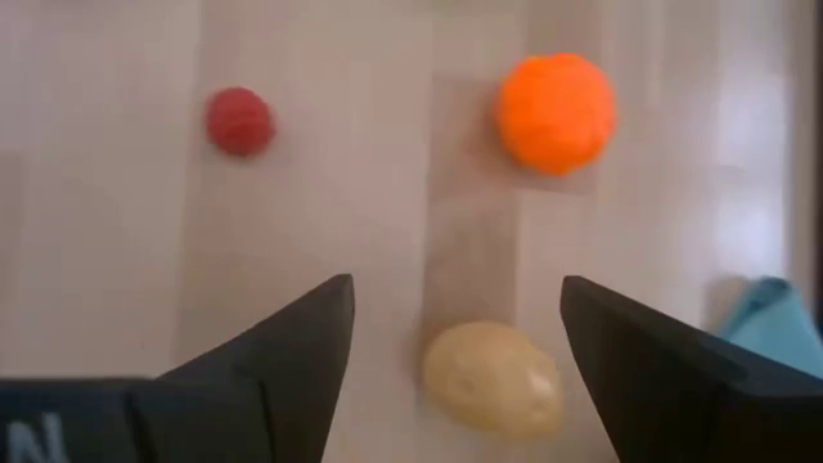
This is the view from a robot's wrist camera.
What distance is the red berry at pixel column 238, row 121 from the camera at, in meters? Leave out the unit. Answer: 0.137
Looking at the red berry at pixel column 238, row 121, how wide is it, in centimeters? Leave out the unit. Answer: 2.3
